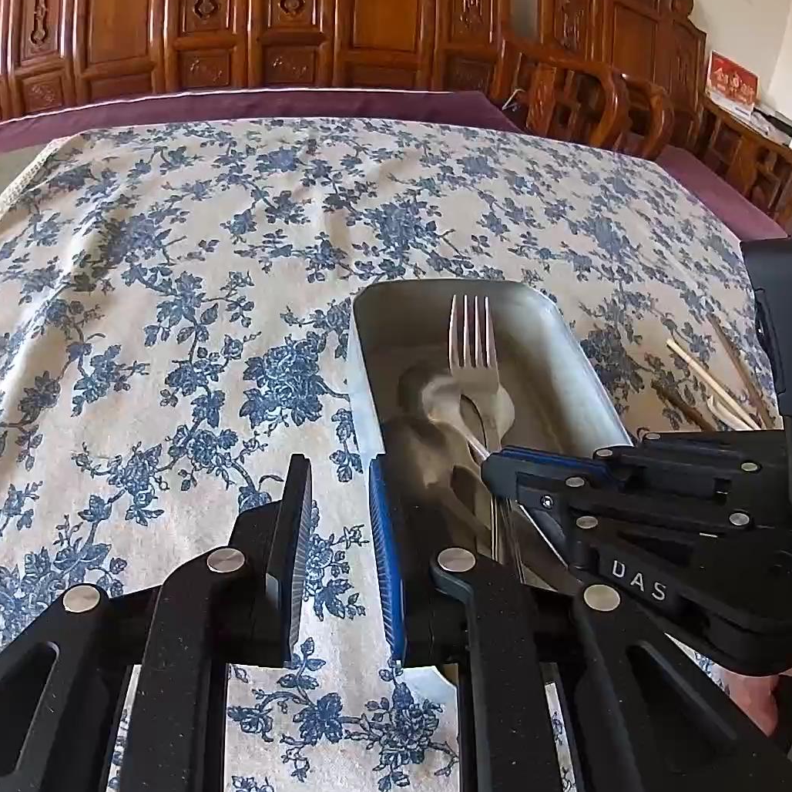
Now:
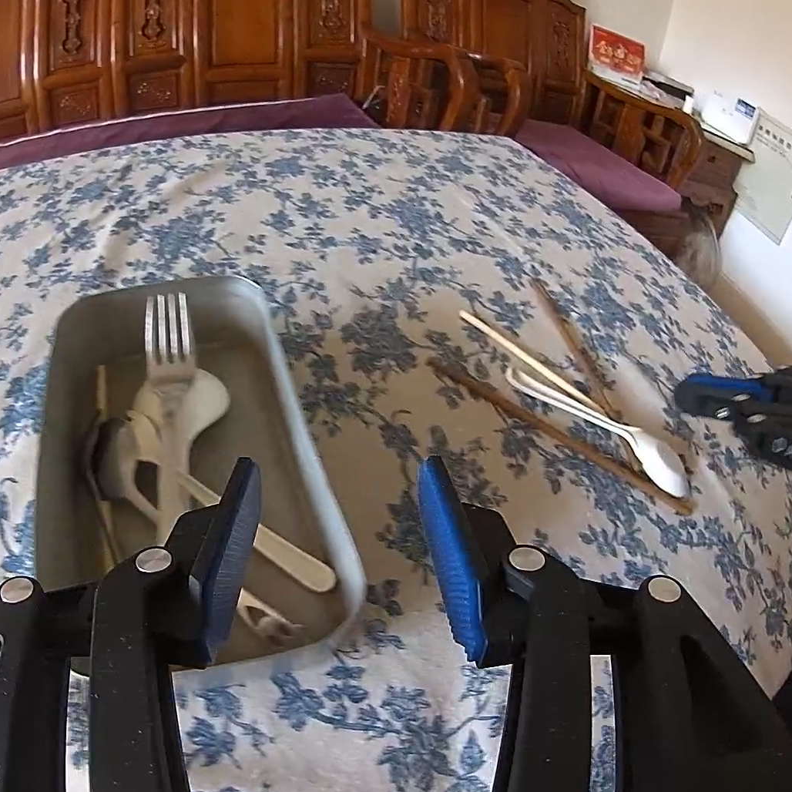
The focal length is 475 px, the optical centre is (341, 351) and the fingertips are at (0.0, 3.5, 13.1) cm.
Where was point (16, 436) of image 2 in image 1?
[270, 426]
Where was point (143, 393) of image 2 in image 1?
[432, 394]
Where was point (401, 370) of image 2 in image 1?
[635, 390]
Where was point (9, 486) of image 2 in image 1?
[272, 485]
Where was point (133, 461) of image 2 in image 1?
[447, 465]
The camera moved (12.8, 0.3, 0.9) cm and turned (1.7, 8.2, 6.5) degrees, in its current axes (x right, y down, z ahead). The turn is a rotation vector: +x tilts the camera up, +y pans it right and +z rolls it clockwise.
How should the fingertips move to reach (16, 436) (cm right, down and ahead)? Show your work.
Same point in image 1: (270, 426)
Lens distortion: too large to triangulate
Depth by eye: about 23.5 cm
Right of the camera: about -19.7 cm
Down from the camera: about 5.1 cm
Offset = (right, down, depth) - fingertips = (-19.7, 5.1, 23.5) - (0.0, 3.5, 13.1) = (-19.7, 1.6, 10.4) cm
Would closing now pinch that exact spot? no
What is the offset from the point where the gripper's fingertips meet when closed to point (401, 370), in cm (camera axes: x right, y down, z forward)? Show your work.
Same point in image 1: (635, 390)
Lens distortion: too large to triangulate
Depth by eye: about 30.6 cm
Right of the camera = (x - centre x) * depth / focal length = (401 - 341) * 30.6 / 475 = 3.9 cm
Down from the camera = (y - centre y) * depth / focal length = (370 - 351) * 30.6 / 475 = 1.2 cm
Offset = (right, down, depth) - fingertips = (3.9, 1.2, 30.6) - (0.0, 3.5, 13.1) = (3.9, -2.3, 17.5) cm
Would closing now pinch that exact spot? no
